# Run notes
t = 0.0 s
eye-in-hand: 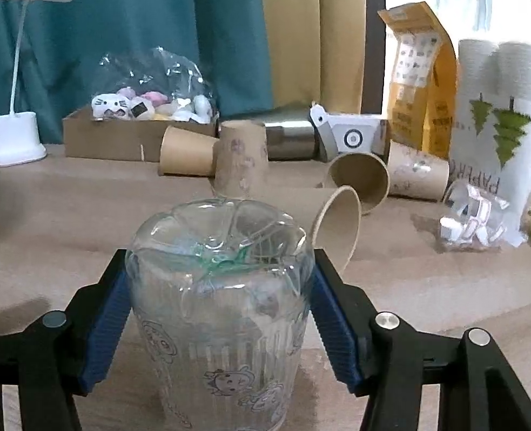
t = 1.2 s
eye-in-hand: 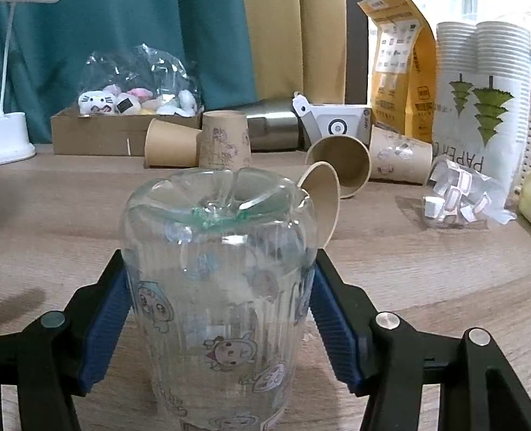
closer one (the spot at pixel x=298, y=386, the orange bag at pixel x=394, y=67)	the spot at pixel x=298, y=386
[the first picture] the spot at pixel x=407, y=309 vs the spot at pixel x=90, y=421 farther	the spot at pixel x=407, y=309
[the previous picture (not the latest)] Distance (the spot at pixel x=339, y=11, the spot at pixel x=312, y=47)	79 mm
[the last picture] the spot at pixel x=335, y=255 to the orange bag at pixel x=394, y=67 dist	337 mm
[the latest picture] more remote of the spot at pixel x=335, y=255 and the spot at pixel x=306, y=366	the spot at pixel x=335, y=255
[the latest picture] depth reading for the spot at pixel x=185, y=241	82 mm
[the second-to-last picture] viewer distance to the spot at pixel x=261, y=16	457 mm
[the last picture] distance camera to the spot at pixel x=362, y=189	396 mm
